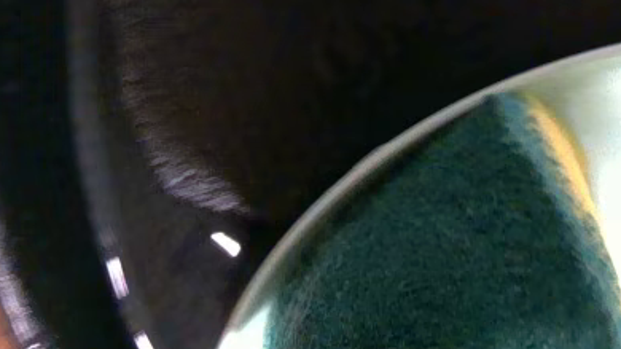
Would you say point (538, 184) sits under 20 centimeters away from the camera?
yes
Can you tell how far point (26, 48) is from the camera, in centimetres?
about 10.2 centimeters
What distance is point (411, 137) from the camera at, in centimetres?
about 10.4 centimeters
quick q: point (201, 300) under 20 centimeters from the cam?
yes
